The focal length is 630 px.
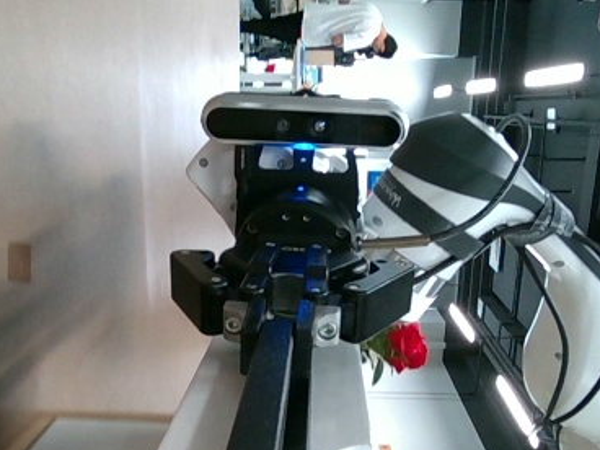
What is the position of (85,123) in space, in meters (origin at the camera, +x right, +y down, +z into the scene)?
(-0.163, -0.076, 0.484)

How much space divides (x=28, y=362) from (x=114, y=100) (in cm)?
26.3

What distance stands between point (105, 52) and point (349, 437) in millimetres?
422

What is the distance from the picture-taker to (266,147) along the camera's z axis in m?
0.356

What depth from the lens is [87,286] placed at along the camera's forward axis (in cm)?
48.8

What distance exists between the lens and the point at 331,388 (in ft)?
0.832

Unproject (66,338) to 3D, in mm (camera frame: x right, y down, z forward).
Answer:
(-167, 81, 440)

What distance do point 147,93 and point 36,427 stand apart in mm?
394

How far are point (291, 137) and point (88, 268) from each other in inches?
9.08

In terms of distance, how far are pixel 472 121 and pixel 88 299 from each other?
33.6 centimetres

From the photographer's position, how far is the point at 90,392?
48.8 centimetres

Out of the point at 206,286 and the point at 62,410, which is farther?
the point at 62,410

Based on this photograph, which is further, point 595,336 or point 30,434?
point 595,336

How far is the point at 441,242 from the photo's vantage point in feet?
1.699

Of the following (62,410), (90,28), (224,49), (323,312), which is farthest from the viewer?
(224,49)

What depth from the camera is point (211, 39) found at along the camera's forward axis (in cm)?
108.6

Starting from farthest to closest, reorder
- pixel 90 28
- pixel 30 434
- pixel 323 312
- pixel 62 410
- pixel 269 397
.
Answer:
pixel 90 28, pixel 62 410, pixel 30 434, pixel 323 312, pixel 269 397

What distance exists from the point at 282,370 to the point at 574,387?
44.4 cm

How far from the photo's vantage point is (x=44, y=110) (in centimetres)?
41.3

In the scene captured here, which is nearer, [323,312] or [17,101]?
[323,312]

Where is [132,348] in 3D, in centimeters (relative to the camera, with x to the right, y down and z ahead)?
(-16.6, 12.2, 61.2)

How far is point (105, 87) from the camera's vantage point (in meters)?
0.534

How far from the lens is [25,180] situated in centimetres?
38.1
